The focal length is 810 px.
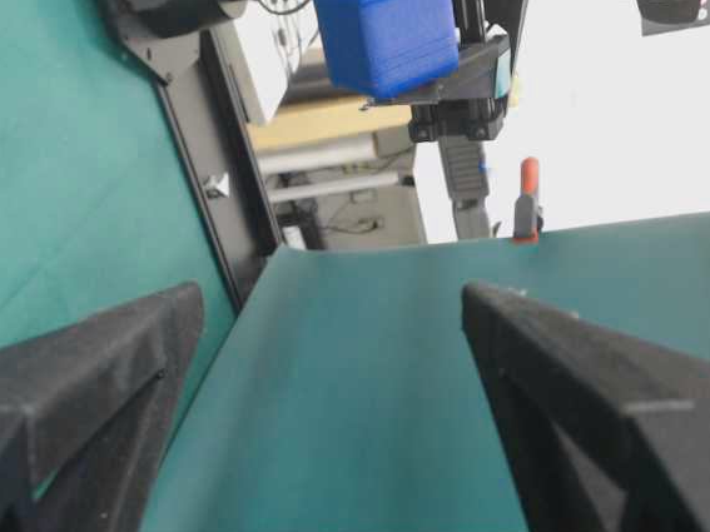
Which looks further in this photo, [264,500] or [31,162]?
[264,500]

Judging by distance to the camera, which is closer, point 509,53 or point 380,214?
point 509,53

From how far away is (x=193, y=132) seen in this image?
812mm

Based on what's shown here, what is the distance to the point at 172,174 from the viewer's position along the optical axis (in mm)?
768

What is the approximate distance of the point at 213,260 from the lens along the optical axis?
842 mm

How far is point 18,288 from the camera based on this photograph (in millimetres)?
538

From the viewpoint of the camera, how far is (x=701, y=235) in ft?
2.802

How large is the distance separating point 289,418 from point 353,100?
1424mm

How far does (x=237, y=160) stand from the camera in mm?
910

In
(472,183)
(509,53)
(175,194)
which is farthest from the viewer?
(472,183)

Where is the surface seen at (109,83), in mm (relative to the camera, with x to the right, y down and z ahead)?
(-202, -150, 669)

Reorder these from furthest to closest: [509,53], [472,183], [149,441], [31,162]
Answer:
[472,183] → [31,162] → [509,53] → [149,441]

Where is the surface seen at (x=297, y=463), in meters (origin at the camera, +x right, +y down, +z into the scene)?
(-0.048, 0.164, 0.674)

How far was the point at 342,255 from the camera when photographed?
0.956 m

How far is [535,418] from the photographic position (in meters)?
0.134

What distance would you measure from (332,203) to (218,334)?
5.200 ft

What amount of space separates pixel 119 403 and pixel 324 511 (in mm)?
541

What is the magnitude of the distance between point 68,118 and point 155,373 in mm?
529

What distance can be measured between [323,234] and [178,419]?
1672mm

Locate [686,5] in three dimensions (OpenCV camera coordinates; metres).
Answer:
(0.156, -0.122, 0.382)

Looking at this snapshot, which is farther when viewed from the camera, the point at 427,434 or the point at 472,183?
the point at 472,183

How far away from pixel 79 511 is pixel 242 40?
0.976 metres

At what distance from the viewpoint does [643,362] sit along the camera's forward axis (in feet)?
0.353
